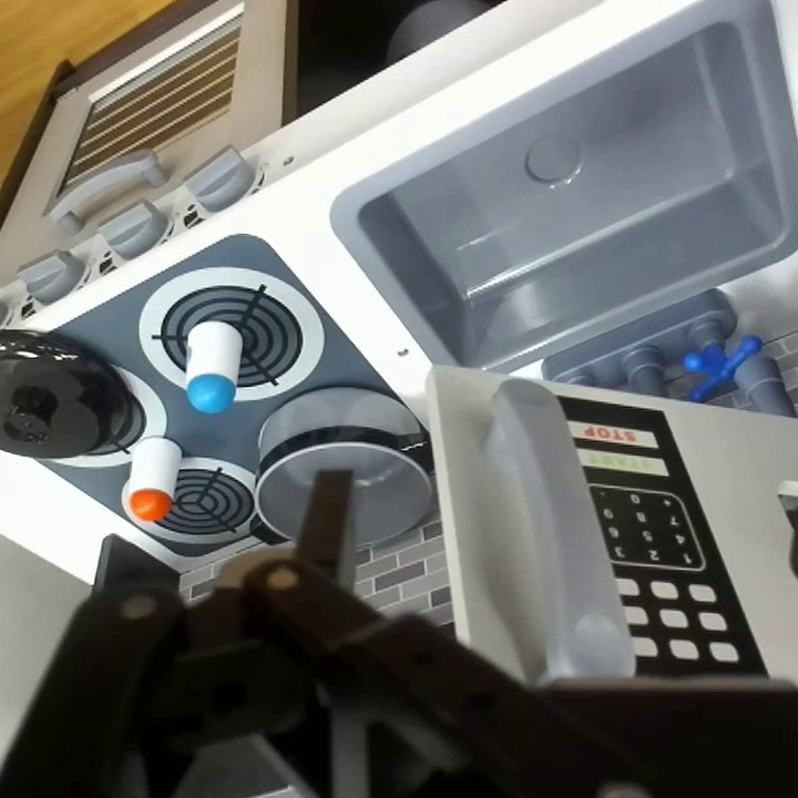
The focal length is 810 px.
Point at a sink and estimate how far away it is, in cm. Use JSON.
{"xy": [573, 177], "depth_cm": 54.6}
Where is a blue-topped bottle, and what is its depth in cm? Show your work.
Location: (213, 359)
Opposite edges: (185, 365), (240, 368)
Apparent size = √((240 − 185)² + (368 − 365)²) = 55 px
Actual size ≈ 3.3 cm
Depth = focal length × actual size / apparent size = 810 × 3.3 / 55 = 48.6 cm
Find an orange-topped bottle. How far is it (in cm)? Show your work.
Location: (153, 476)
Opposite edges: (142, 522), (161, 438)
Apparent size = √((161 − 142)² + (522 − 438)²) = 86 px
Actual size ≈ 6.4 cm
Depth = focal length × actual size / apparent size = 810 × 6.4 / 86 = 60.3 cm
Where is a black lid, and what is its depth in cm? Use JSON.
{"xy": [40, 394], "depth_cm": 53.9}
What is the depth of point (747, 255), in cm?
51.3
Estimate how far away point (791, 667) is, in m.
0.234
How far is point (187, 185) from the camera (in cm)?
50.4
